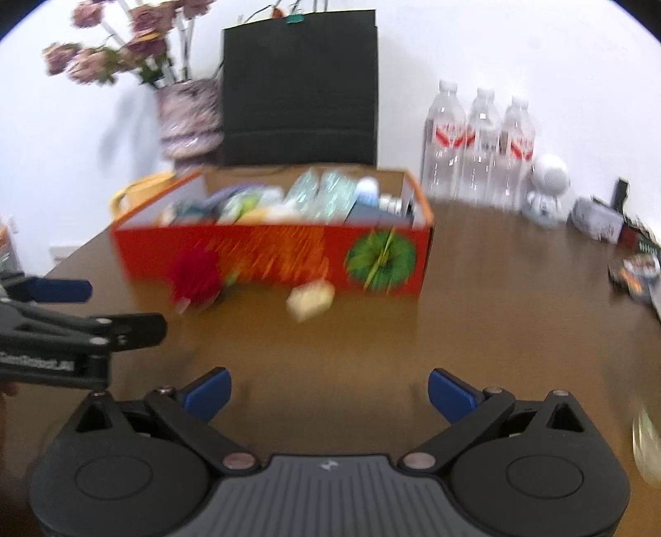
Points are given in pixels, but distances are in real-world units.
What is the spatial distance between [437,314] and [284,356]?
0.132m

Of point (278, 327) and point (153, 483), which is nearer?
point (153, 483)

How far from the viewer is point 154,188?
1.281 ft

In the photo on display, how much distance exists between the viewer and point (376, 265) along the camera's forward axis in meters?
0.253

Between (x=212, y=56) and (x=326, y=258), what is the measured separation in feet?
1.753

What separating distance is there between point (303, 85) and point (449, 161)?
0.917 ft

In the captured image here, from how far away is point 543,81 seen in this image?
35.6 cm

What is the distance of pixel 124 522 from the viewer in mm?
31

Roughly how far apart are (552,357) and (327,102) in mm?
426

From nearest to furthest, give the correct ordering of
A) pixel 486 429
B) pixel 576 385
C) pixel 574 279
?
pixel 486 429
pixel 576 385
pixel 574 279

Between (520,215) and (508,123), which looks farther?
(520,215)

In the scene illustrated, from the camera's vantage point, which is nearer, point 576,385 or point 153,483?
point 153,483

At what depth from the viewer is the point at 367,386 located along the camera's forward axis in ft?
0.631

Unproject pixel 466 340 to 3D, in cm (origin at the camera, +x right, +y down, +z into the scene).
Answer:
(10.7, 3.3, 22.5)

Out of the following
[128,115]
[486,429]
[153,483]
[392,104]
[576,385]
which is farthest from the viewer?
[128,115]

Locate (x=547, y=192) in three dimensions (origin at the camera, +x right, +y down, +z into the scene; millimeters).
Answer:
(397, -194, 439)

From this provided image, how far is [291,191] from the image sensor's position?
0.420 meters

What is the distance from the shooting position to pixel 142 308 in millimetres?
259

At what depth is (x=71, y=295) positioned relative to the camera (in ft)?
0.568

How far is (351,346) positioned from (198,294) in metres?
0.130

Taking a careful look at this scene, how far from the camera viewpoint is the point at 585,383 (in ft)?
0.576

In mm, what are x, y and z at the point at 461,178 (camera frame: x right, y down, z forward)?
(240, -221, 500)

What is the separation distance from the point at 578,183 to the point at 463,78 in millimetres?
324
